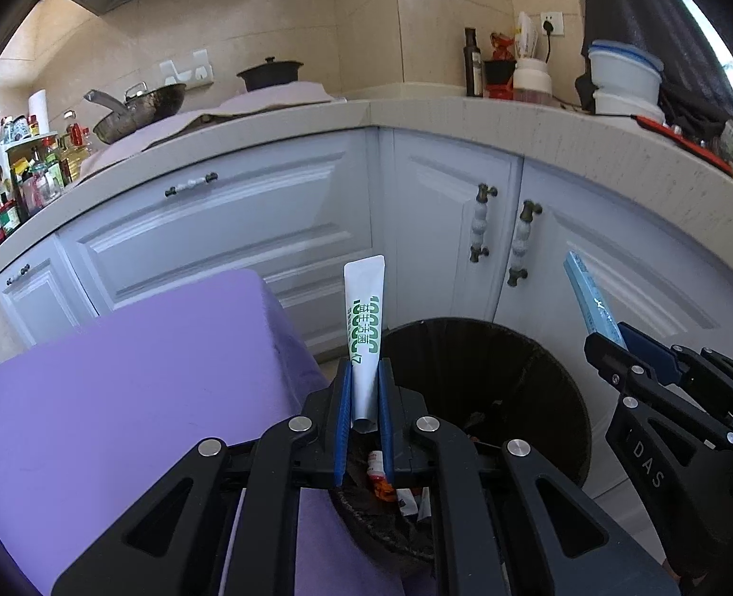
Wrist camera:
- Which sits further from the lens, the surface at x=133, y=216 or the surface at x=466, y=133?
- The surface at x=133, y=216, by depth.
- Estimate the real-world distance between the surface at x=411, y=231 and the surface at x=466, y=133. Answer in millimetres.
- Looks like 296 mm.
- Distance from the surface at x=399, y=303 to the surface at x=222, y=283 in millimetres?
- About 543 mm, straight-line.
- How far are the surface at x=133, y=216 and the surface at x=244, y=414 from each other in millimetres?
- Somewhere around 559 mm.
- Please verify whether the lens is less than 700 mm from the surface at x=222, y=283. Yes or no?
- Yes.
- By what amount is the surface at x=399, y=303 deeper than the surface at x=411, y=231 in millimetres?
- by 182 mm
